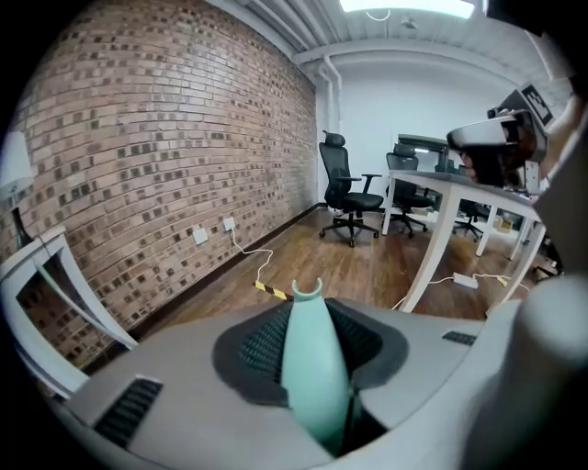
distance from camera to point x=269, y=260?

Point x=269, y=260 sits about 118.3 centimetres away.

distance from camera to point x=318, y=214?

Point x=318, y=214 sits about 227.3 centimetres away.

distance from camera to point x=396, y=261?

Point x=396, y=261 sits about 104.6 centimetres away.

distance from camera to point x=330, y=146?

Point x=330, y=146 sits about 131.8 centimetres away.

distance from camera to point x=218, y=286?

Point x=218, y=286 sits about 88.5 centimetres away.

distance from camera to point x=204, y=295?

Point x=204, y=295 sits about 80.2 centimetres away.

